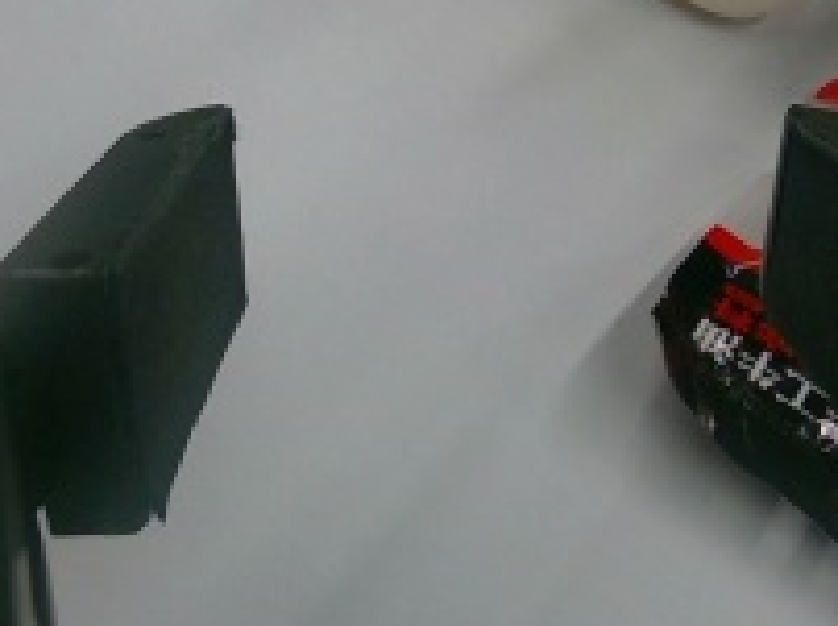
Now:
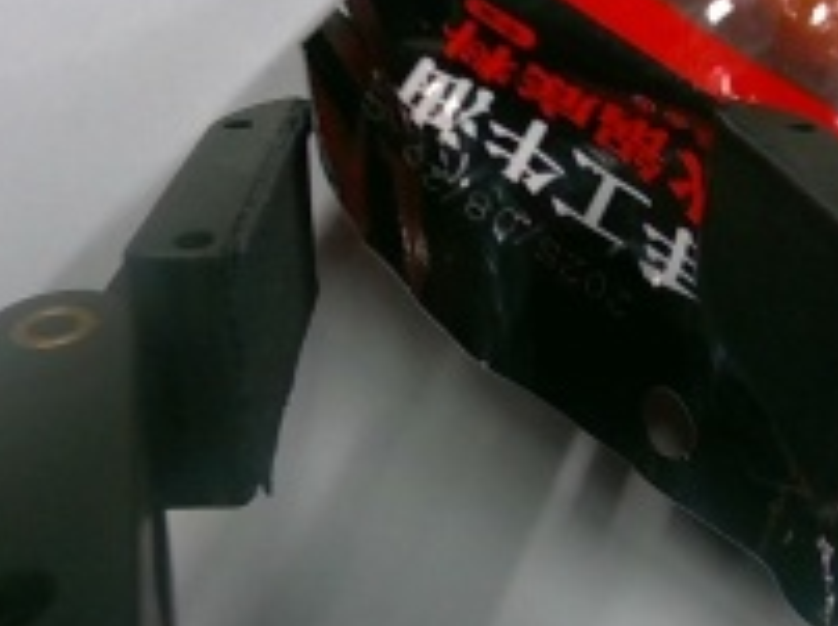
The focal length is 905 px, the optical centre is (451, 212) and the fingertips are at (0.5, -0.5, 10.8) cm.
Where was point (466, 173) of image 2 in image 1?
[728, 376]
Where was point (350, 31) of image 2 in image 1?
[669, 305]
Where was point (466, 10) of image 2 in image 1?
[724, 292]
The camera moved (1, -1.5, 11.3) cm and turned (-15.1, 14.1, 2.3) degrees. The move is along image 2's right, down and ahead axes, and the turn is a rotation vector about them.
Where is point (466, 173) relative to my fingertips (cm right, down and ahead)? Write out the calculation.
Match in image 1: (728, 376)
Lens distortion: too large to triangulate
Depth ≈ 10.7 cm
Right of the camera = (x - centre x) · depth / focal length = (466 - 451) · 10.7 / 905 = 0.2 cm
Down from the camera = (y - centre y) · depth / focal length = (173 - 212) · 10.7 / 905 = -0.5 cm
Offset = (right, down, depth) - fingertips = (0.2, -0.5, 10.7) - (0.5, -0.5, 10.8) = (-0.3, 0.0, -0.1) cm
Would the fingertips close on that exact spot? yes
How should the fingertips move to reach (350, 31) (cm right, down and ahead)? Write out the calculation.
Match in image 1: (669, 305)
Lens distortion: small
Corrected for the turn = (669, 305) rotated by (15.1, -14.1, -2.3) degrees = (441, 60)
Disparity in x = 441 - 350 = 91 px
Pixels from centre = 441 - 451 = -10 px
Depth = (focal length · move right - pixels from centre · move ahead) / disparity = (905 · 1 - (-10) · 11.3) / 91 = (905 - (-113)) / 91 = 1018 / 91 = 11.2 cm
Right of the camera = (x - centre x) · depth / focal length = (350 - 451) · 11.2 / 905 = -1.2 cm
Down from the camera = (y - centre y) · depth / focal length = (31 - 212) · 11.2 / 905 = -2.2 cm
Offset = (right, down, depth) - fingertips = (-1.2, -2.2, 11.2) - (0.5, -0.5, 10.8) = (-1.7, -1.7, 0.4) cm
Would the fingertips close on that exact spot? maybe
